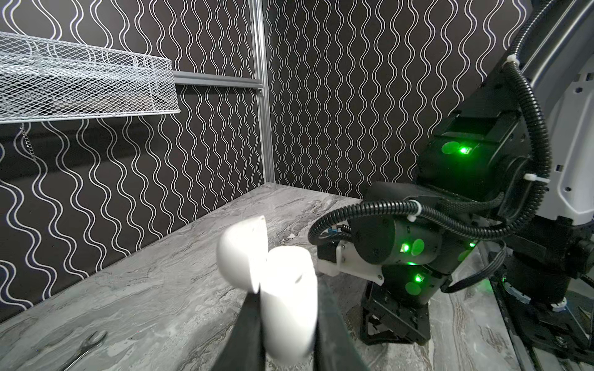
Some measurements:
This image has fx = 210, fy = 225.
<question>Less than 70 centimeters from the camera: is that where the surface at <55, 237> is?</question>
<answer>yes</answer>
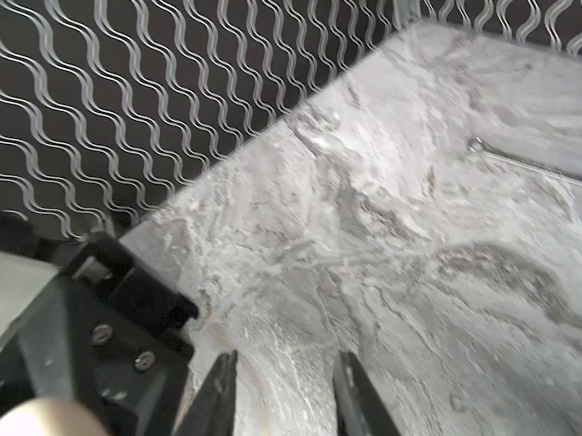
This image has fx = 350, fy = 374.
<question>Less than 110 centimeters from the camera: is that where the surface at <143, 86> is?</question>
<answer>yes</answer>
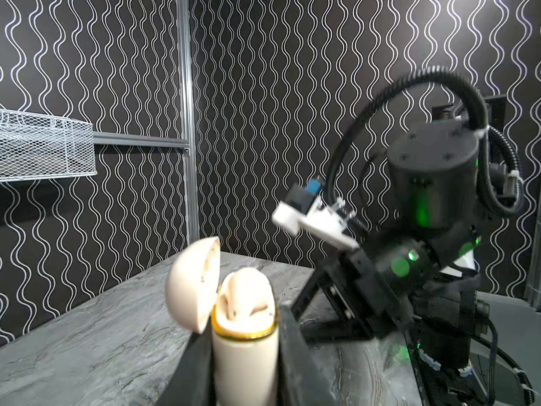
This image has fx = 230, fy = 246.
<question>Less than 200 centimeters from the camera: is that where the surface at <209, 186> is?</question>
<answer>yes</answer>
